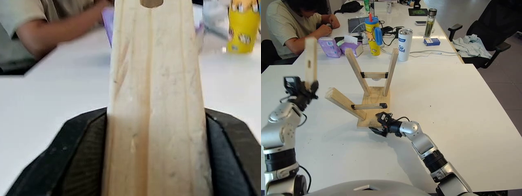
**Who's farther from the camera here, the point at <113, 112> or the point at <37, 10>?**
point at <37, 10>

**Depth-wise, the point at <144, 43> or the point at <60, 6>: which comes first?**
point at <144, 43>

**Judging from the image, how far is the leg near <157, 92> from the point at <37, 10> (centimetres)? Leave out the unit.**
72.6

